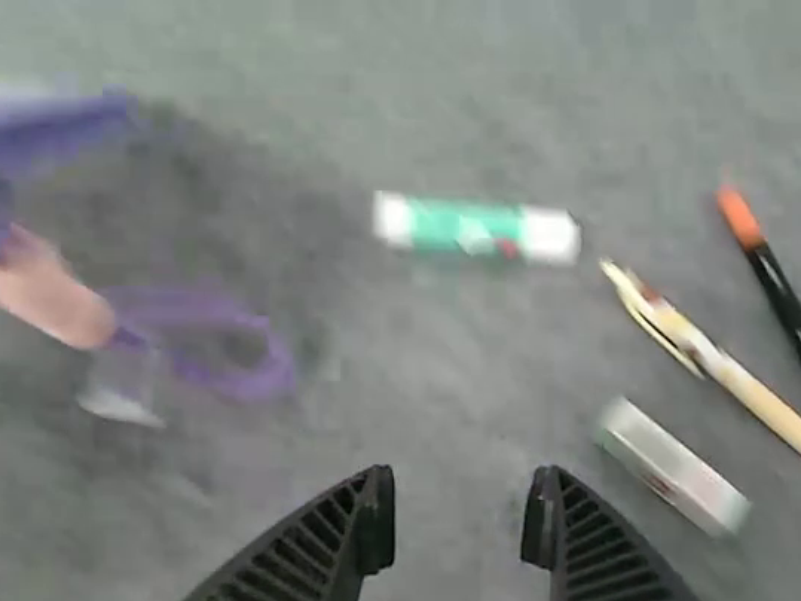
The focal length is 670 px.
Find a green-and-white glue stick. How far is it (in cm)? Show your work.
Location: (476, 229)
Endpoints: (372, 217), (581, 239)
Size in pixels = √((581 - 372)² + (239 - 217)²) = 210 px
True size ≈ 9.0 cm
Depth = focal length × true size / size in pixels = 670 × 9.0 / 210 = 28.7 cm
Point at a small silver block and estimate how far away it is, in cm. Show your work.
Location: (673, 469)
Endpoints: (601, 412), (740, 527)
Size in pixels = √((740 - 601)² + (527 - 412)²) = 180 px
True size ≈ 7.0 cm
Depth = focal length × true size / size in pixels = 670 × 7.0 / 180 = 26.1 cm
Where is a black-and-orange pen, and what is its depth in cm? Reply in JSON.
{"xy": [800, 335], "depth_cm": 28.0}
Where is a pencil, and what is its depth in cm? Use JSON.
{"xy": [733, 380], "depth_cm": 27.3}
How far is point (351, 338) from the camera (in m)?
0.271
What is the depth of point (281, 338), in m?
0.268
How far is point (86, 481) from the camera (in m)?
0.248
